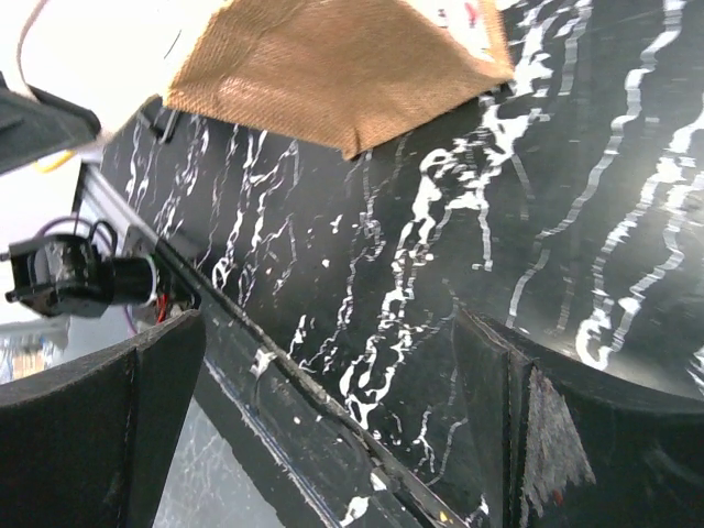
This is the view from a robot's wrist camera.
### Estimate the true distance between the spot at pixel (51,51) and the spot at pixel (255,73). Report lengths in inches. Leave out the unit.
17.7

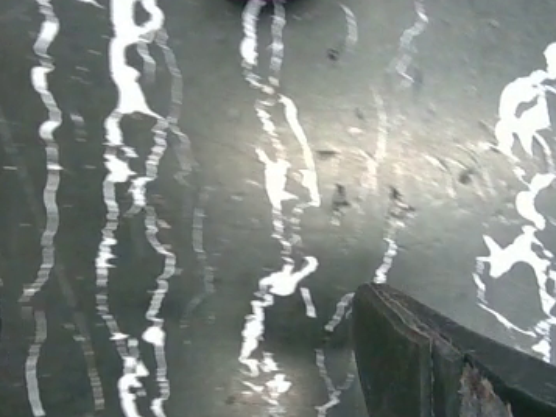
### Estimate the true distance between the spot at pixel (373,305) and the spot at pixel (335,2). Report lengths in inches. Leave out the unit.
5.7

